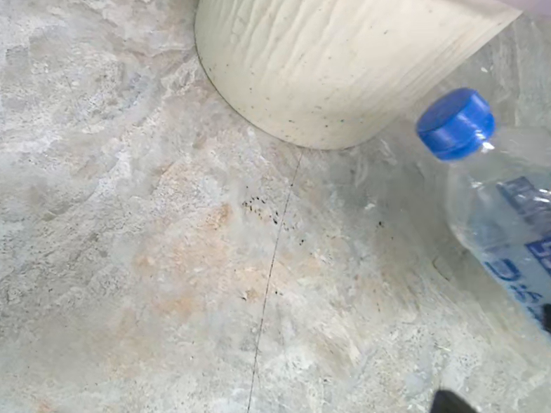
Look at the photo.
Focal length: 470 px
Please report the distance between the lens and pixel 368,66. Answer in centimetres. 33.4 cm.
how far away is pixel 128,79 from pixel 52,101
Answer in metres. 0.068 m.
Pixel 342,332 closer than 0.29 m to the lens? No.
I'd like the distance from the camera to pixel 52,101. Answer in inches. 13.8 in.
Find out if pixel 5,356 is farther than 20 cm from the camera Yes.
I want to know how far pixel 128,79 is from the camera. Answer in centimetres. 38.8 cm.
